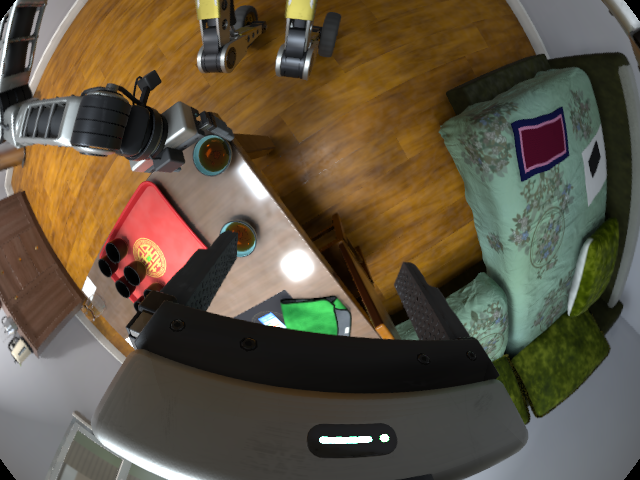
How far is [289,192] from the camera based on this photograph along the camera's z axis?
1.07 meters

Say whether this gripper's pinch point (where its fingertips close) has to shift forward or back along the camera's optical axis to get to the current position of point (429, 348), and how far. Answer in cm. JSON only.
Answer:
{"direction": "back", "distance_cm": 8.9}

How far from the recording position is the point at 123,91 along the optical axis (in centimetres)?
15.3

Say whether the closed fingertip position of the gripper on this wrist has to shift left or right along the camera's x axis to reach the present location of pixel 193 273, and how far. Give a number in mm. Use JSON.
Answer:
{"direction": "left", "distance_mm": 57}

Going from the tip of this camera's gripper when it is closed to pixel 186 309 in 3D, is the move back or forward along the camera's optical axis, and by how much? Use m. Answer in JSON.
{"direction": "back", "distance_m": 0.093}

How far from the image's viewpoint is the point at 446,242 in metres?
1.19

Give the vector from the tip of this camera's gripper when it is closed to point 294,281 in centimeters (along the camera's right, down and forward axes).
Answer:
(-6.0, 8.3, 38.7)

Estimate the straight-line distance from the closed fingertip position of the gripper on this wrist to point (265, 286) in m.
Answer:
0.42

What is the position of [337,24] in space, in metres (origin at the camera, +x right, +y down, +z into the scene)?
(0.064, -0.788, 0.595)

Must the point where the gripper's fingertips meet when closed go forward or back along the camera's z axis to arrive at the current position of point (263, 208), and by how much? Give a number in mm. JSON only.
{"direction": "forward", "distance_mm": 314}

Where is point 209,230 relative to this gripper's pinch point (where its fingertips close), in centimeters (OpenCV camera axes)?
(-24.8, -3.5, 33.1)

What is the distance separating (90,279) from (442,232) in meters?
1.64

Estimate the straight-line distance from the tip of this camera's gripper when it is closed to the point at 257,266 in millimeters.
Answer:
399

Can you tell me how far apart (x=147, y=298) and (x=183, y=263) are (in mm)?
528

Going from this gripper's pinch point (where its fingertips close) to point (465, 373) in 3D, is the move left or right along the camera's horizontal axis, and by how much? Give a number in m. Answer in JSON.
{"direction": "right", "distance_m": 0.044}

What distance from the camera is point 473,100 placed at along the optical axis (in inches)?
27.60

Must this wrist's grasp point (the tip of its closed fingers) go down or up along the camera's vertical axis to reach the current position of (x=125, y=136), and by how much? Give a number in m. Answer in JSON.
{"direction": "up", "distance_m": 0.125}

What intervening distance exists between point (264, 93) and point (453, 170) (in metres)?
0.98

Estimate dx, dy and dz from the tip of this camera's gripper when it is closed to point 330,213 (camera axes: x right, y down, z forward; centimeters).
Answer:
(5.0, -14.1, 96.1)

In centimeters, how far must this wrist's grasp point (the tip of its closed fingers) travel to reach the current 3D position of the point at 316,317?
46.0
